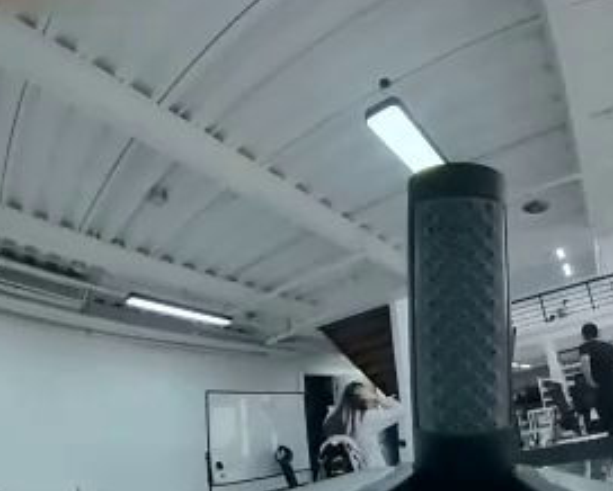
(1) Tell me the distance between the camera and the point at (x=242, y=298). Roughly is fine.
Solution: 4.1 m
(2) How far is the point at (x=521, y=75) from where the picture was taken? Roughly is fine.
Solution: 1.5 m
(3) What's the distance to the point at (x=555, y=12) from the camera position? Roughly is fine.
Solution: 1.0 m
(4) Camera-to-point at (x=598, y=48) range? Roughly is fine.
Solution: 1.2 m
